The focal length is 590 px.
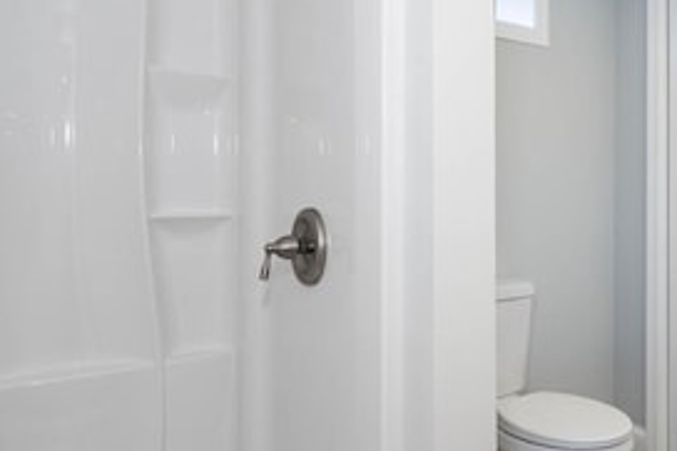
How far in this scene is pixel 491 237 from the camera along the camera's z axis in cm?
104

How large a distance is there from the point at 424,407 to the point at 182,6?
135cm

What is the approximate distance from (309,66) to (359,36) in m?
0.30

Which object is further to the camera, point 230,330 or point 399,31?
point 230,330

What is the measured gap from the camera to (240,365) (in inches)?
74.5

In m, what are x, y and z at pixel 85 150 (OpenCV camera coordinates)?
(-0.62, -0.21, 1.76)

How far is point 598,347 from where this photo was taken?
246cm

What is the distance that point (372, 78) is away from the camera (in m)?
1.09

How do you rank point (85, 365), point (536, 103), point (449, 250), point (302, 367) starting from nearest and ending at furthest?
point (449, 250)
point (302, 367)
point (85, 365)
point (536, 103)

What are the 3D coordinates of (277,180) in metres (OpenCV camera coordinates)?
(-0.13, -0.13, 1.66)

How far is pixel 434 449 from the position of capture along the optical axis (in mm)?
1010

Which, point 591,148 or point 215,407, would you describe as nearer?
point 215,407

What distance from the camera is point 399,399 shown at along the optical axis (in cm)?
109

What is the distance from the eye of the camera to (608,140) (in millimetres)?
2465

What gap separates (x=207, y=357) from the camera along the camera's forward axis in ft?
6.17

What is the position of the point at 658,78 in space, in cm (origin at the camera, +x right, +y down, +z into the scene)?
(137, -63, 222)

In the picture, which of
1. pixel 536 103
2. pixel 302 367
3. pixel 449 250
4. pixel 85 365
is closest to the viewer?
pixel 449 250

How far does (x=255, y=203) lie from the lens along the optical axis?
70.2 inches

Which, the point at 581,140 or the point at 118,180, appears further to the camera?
the point at 581,140

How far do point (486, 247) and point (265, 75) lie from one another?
945 millimetres

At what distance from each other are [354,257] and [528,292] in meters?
1.08

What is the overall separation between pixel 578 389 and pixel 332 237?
166cm

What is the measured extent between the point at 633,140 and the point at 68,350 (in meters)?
2.19
